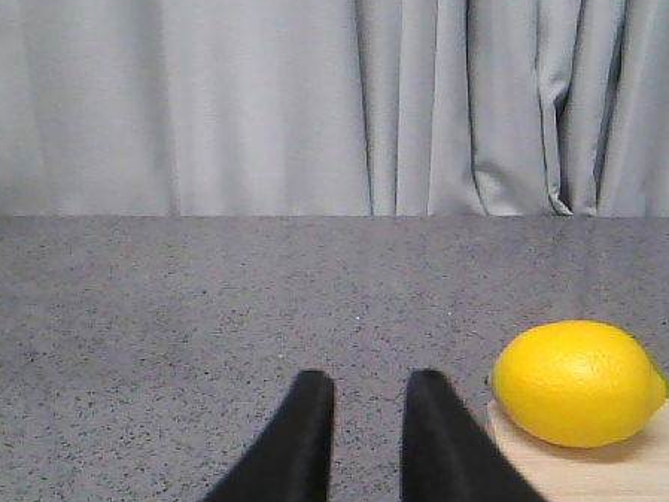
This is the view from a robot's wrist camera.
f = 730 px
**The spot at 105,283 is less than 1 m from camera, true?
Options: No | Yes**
Yes

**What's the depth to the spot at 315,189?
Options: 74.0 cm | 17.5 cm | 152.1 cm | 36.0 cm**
74.0 cm

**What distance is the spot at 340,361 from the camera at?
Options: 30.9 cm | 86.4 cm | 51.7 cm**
51.7 cm

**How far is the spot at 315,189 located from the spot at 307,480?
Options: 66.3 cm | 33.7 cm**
66.3 cm

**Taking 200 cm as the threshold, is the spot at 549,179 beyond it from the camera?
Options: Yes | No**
No

